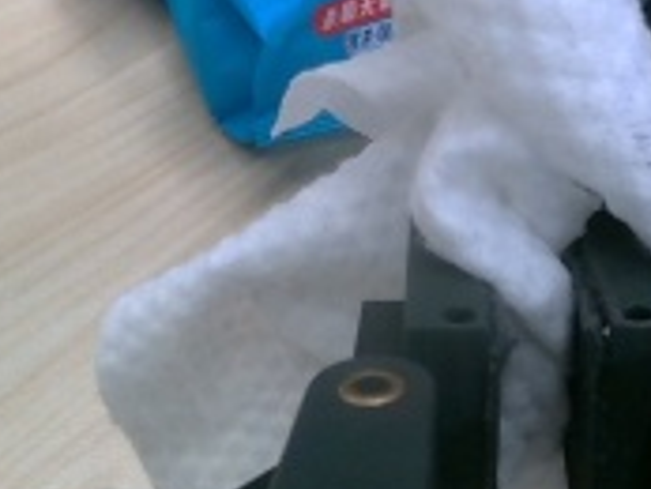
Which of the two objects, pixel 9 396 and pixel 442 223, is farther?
pixel 9 396

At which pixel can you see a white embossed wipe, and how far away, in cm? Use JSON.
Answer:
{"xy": [487, 110], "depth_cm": 8.9}

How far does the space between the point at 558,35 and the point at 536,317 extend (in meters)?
0.029

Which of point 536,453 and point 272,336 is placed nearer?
point 536,453

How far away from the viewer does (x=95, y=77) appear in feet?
0.880

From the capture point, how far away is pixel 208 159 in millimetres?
262

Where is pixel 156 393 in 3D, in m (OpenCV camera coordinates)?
(-0.022, 0.019, 0.112)

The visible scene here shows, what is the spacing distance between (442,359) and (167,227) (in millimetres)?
176

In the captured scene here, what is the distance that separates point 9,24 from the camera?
10.66 inches

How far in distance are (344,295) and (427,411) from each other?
0.040 m

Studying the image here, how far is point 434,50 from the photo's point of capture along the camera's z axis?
99 millimetres

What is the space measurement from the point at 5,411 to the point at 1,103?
0.319 ft

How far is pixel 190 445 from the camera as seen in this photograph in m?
0.119

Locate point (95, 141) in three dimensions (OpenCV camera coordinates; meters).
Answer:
(-0.067, -0.031, 0.254)

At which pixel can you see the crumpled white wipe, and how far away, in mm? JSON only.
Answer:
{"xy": [524, 77], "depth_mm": 83}

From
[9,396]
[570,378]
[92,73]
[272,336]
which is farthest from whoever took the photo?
[92,73]

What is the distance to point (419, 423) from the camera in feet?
0.214

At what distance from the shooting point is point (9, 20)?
272mm

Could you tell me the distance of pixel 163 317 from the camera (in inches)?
4.16
